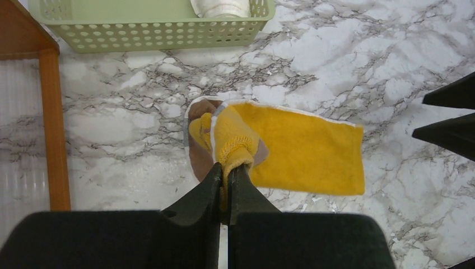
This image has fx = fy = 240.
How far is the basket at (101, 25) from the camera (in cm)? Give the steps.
Real span ≈ 27.1 cm
Edges: (47, 26), (263, 26)
Span in the image = 263 − 47 = 216 px
Depth = focal length × real span / span in the image = 240 × 27.1 / 216 = 30.1 cm
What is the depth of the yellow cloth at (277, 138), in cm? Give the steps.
Real span ≈ 12.5 cm
Edges: (274, 187), (280, 108)
Span in the image = √((280 − 274)² + (187 − 108)²) = 79 px
Depth = focal length × real span / span in the image = 240 × 12.5 / 79 = 38.0 cm
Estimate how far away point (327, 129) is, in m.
0.409
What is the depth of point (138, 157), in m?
0.343
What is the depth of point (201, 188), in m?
0.100
